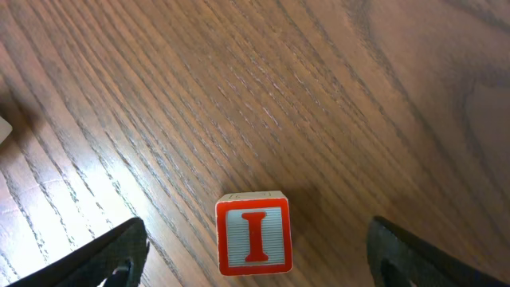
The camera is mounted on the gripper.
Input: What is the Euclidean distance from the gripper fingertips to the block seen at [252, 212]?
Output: 10 mm
